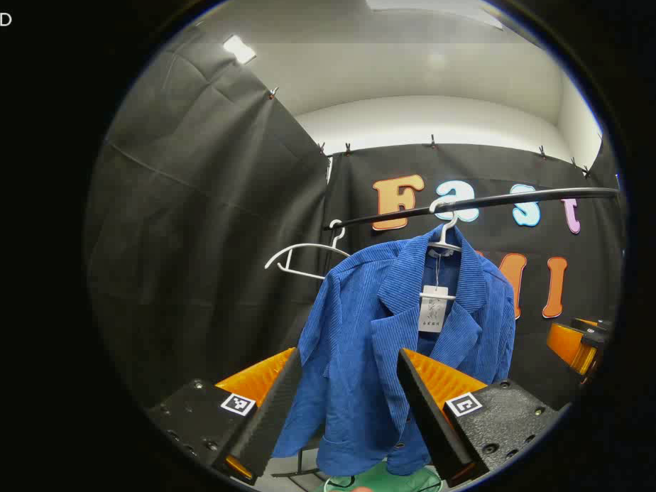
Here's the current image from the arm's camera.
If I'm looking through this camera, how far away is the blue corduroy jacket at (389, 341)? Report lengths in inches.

11.2 inches

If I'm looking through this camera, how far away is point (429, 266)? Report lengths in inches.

15.0 inches

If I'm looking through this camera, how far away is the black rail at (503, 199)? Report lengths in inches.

11.3 inches

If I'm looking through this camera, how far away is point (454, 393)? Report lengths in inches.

2.9 inches

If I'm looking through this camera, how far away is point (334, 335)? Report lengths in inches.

12.8 inches

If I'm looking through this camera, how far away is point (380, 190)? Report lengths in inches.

42.6 inches

